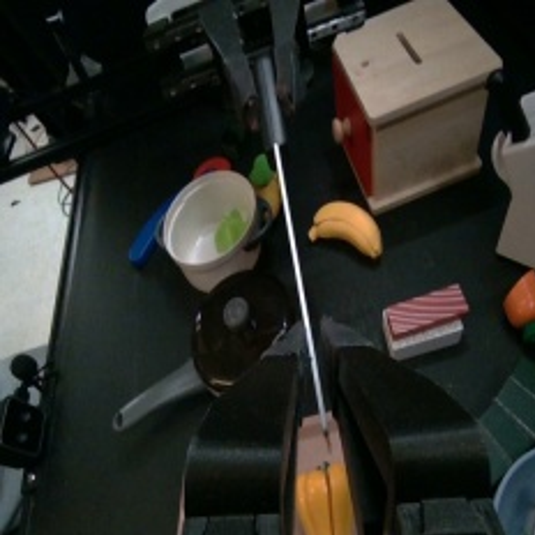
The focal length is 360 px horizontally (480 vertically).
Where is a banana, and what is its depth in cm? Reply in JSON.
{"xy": [349, 224], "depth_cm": 41.4}
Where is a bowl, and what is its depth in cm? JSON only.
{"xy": [220, 227], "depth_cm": 44.8}
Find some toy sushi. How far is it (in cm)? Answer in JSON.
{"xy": [423, 312], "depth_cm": 34.3}
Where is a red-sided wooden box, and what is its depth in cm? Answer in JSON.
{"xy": [418, 104], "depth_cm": 36.5}
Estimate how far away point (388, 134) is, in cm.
38.6
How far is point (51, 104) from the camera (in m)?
0.719
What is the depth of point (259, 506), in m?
0.070
